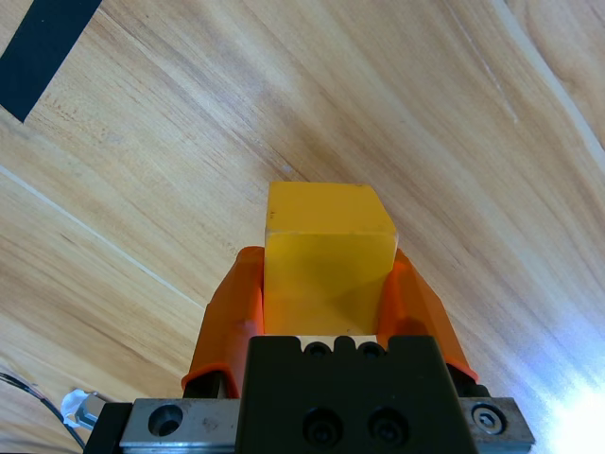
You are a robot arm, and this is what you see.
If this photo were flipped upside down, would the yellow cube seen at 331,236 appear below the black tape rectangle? No.
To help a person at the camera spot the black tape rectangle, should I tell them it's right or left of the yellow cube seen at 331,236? Left.
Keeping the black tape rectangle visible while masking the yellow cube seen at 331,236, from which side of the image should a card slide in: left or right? Right.
